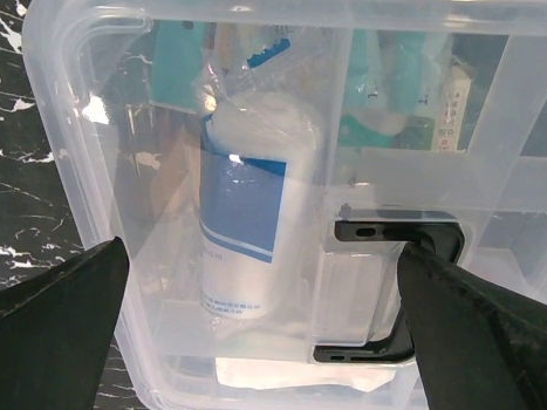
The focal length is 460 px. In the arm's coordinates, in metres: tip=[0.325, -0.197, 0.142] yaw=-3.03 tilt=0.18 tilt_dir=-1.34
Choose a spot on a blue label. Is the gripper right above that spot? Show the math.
Blue label: pixel (241, 190)
Going straight down, the gripper lands at: (259, 249)
Offset right in the picture: about -0.004 m
Offset up in the picture: about 0.028 m
Picture right, in the arm's axes = (cos(yaw), sin(yaw)) = (cos(-3.03), sin(-3.03)) = (-0.994, -0.111)
Picture up, in the arm's axes = (-sin(yaw), cos(yaw)) = (0.111, -0.994)
Move = offset right * picture right + offset up * picture up = -0.004 * (-0.994, -0.111) + 0.028 * (0.111, -0.994) = (0.007, -0.027) m
Goal = tip + move = (0.325, -0.197) + (0.007, -0.027) = (0.332, -0.224) m
Distance to move = sqrt(0.007^2 + (-0.027)^2) = 0.028 m
Lined up (within 0.02 m)? 0.028 >= 0.02, so no
